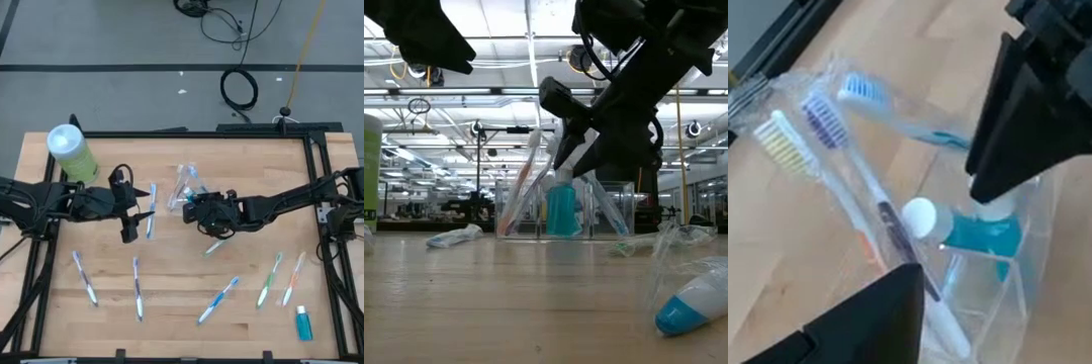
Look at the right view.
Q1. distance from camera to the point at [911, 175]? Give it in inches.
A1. 16.8 inches

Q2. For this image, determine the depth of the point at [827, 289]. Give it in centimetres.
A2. 37.8 centimetres

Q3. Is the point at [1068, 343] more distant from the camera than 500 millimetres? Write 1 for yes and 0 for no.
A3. 0

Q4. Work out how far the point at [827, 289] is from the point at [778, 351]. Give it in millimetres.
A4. 313 millimetres

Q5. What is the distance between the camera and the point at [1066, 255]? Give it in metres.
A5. 0.346 metres

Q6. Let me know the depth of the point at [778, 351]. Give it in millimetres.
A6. 72 millimetres

